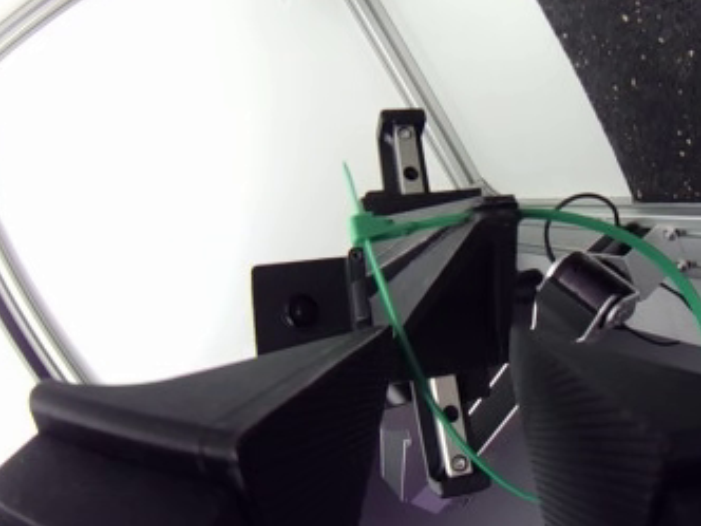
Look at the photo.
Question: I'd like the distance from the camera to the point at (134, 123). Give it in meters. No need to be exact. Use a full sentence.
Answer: The range from the camera to the point at (134, 123) is 0.69 meters.

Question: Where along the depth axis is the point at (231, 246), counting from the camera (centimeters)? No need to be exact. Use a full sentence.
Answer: The depth of the point at (231, 246) is 76 centimeters.

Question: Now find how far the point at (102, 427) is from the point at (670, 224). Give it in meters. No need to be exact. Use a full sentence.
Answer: The distance from the point at (670, 224) to the point at (102, 427) is 0.49 meters.

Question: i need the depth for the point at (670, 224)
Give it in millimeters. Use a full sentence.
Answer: In this image, the depth of the point at (670, 224) is roughly 392 millimeters.

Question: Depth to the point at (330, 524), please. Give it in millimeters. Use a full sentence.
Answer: The camera is separated from the point at (330, 524) by 75 millimeters.

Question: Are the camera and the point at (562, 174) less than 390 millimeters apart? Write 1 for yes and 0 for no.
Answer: 0

